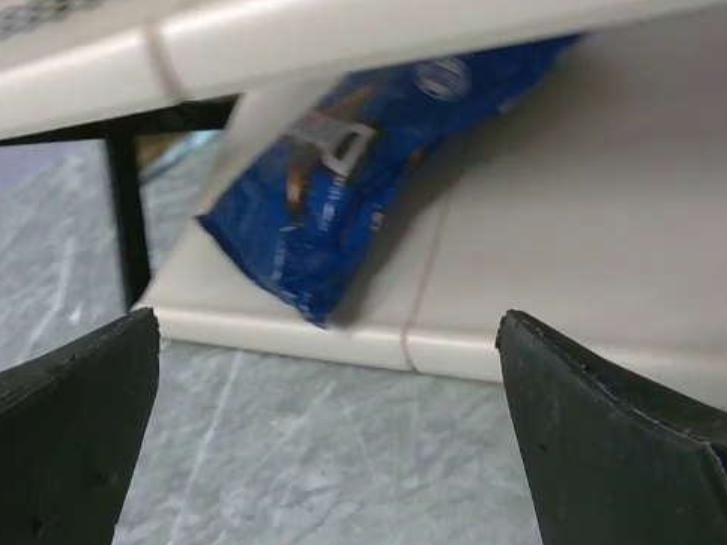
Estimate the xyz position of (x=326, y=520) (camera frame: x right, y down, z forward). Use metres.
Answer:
(-0.020, 0.133, 0.322)

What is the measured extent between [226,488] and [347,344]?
117 millimetres

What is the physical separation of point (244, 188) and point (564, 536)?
13.43 inches

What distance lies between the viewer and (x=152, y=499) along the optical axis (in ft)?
1.25

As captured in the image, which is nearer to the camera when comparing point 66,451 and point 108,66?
point 66,451

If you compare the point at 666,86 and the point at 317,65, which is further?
the point at 666,86

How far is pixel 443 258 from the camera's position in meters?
0.34

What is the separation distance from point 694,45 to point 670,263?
15.4 centimetres

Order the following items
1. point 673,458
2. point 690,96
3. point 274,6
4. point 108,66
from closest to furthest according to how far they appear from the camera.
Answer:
point 673,458
point 274,6
point 108,66
point 690,96

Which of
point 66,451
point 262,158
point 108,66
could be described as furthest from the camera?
point 262,158

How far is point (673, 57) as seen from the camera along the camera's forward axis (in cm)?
34.9

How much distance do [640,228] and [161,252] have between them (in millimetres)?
390

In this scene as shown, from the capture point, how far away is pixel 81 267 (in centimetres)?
57.1

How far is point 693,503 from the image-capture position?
2.63 inches

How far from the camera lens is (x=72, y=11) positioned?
0.787ft

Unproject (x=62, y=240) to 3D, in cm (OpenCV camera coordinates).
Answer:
(-32.0, -3.4, 61.7)

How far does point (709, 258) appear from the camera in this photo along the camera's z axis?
0.906 ft

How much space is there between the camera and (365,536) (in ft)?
1.01

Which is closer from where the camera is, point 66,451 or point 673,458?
point 673,458

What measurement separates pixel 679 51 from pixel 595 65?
4.8 centimetres

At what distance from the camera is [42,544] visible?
0.308 feet

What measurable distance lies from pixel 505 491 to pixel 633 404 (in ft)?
0.72

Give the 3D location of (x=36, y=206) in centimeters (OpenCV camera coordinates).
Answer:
(-39.2, -7.9, 69.2)
